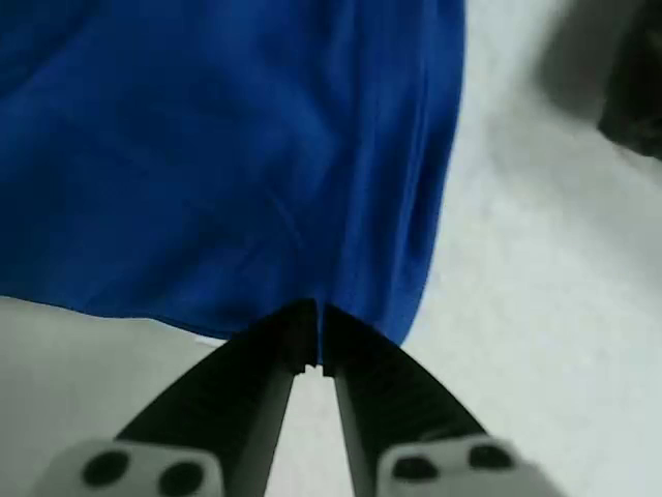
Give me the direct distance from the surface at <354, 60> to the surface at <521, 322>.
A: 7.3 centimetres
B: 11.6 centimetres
B

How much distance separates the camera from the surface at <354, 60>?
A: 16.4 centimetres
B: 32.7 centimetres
A

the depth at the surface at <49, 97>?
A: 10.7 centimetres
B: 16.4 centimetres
B

